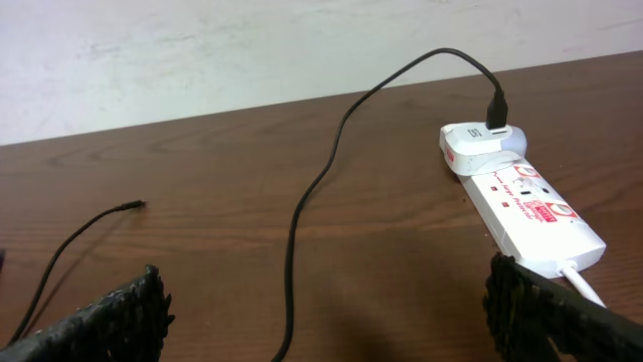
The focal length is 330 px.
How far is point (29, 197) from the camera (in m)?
0.48
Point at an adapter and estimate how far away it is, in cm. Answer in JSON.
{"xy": [480, 143], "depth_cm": 30.3}
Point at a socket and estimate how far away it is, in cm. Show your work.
Location: (531, 209)
Edge pixels: (484, 174), (573, 268)
Span in the image = sqrt((573 - 484)^2 + (268 - 174)^2) = 129 px
True span ≈ 10.5 cm
Depth = focal length * true span / span in the image = 330 * 10.5 / 129 = 26.9 cm
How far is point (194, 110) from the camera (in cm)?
61.5
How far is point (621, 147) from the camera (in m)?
0.35
